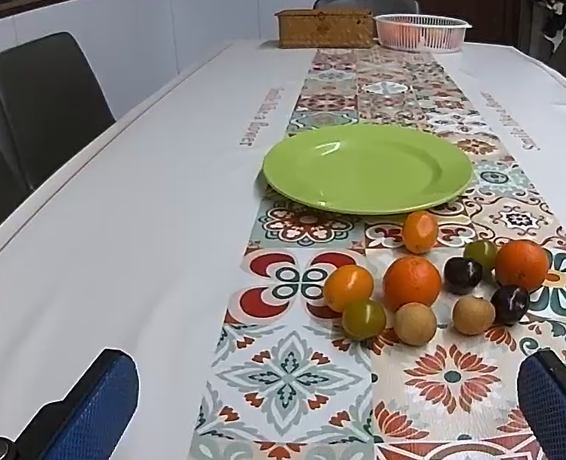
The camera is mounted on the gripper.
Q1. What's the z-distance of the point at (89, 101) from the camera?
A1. Looks like 120.8 cm.

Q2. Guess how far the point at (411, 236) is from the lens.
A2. Somewhere near 35.6 cm.

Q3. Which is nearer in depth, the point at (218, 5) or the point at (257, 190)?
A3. The point at (257, 190) is in front.

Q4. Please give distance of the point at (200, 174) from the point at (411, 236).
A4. Roughly 27.2 cm in a straight line.

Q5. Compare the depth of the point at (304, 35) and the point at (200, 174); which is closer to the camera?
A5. Pretty sure it's the point at (200, 174).

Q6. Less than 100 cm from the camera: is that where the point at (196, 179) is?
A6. Yes

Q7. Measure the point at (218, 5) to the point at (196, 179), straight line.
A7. About 181.1 cm, straight-line.

